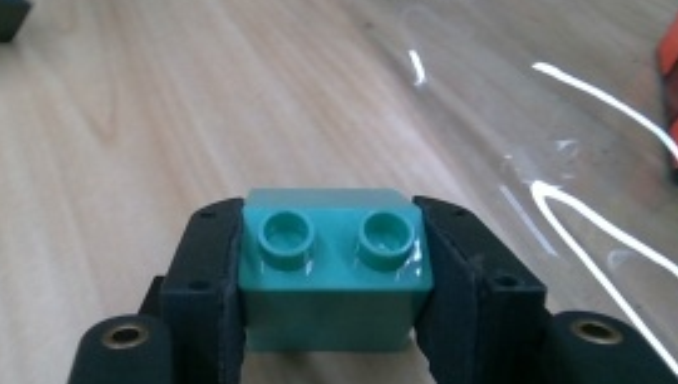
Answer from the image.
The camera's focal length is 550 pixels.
the spot at pixel (194, 186) to the spot at pixel (598, 84) straight line (millimetres) = 116
the spot at pixel (483, 249) distance to camera (millimetres) = 80
depth of the spot at pixel (194, 186) (millimetres) = 131
farther from camera (the spot at pixel (360, 247) vs the spot at pixel (285, 76)) = spot at pixel (285, 76)
depth of the spot at pixel (598, 84) (millimetres) = 162
camera range to the spot at pixel (676, 94) (millimetres) = 151
